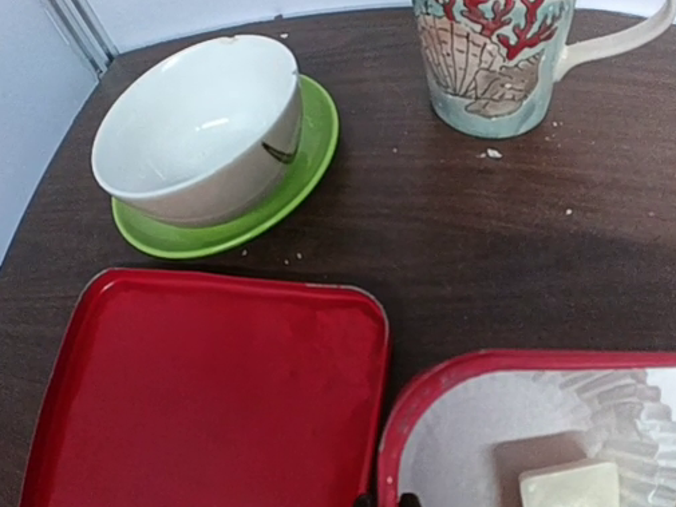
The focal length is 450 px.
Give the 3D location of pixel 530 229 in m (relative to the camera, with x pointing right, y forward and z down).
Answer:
(0.097, 0.213, -0.013)

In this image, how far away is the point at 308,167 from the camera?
0.794 ft

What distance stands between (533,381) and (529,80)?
0.541ft

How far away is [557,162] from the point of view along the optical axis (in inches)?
9.06

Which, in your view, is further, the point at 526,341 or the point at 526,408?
the point at 526,341

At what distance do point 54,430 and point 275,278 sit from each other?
0.16m

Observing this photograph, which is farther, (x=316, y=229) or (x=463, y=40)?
(x=316, y=229)

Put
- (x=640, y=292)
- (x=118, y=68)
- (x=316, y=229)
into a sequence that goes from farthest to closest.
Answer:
(x=118, y=68)
(x=316, y=229)
(x=640, y=292)

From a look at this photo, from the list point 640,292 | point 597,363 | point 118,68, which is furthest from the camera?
point 118,68

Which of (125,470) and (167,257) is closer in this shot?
(125,470)

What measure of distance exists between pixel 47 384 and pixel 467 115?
0.29 metres

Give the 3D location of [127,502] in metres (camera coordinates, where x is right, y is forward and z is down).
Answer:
(-0.108, 0.185, 0.121)

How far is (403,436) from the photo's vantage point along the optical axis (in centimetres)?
8.4

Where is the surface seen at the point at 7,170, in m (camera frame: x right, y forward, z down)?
(-0.324, 0.357, -0.085)

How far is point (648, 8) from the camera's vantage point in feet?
0.98

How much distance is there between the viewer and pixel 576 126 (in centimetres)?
24.1

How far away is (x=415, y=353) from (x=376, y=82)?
0.626 feet

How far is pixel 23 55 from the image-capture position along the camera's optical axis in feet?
1.17

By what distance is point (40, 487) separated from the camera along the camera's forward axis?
196 millimetres

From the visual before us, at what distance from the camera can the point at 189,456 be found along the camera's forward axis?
19.2 centimetres

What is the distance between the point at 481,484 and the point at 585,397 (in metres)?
0.04

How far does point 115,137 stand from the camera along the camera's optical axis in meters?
0.23

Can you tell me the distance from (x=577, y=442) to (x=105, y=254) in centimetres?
28.0
